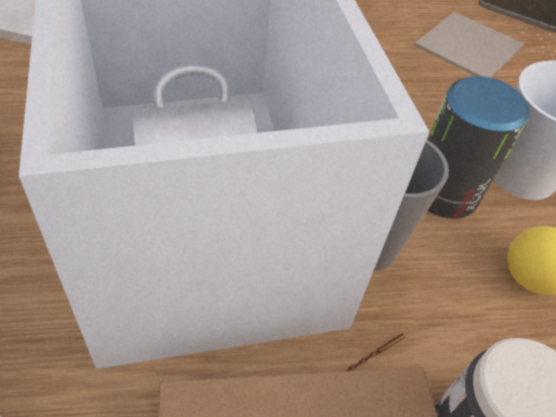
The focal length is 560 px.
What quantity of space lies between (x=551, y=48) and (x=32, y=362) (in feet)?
2.272

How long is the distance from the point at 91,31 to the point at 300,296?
320mm

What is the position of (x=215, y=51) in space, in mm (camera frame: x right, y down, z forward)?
(-64, -161, 566)

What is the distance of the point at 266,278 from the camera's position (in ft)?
1.211

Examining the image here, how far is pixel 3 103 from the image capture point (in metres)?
0.586

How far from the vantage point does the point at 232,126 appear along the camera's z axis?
47.8cm

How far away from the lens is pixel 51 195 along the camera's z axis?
0.862 ft

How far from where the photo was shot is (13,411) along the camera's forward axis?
1.301 feet

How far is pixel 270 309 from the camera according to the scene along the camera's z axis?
1.331 ft

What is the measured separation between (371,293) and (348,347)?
0.178 feet

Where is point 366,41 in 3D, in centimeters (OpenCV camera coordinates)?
(5.3, -9.9, 33.3)

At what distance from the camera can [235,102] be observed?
499mm

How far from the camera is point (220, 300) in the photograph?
0.380 m

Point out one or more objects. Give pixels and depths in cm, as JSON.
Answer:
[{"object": "tile", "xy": [469, 45], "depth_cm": 71.0}, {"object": "phone", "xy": [542, 11], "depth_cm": 76.6}, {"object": "jar", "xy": [513, 410], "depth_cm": 32.9}]

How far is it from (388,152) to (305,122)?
182 millimetres
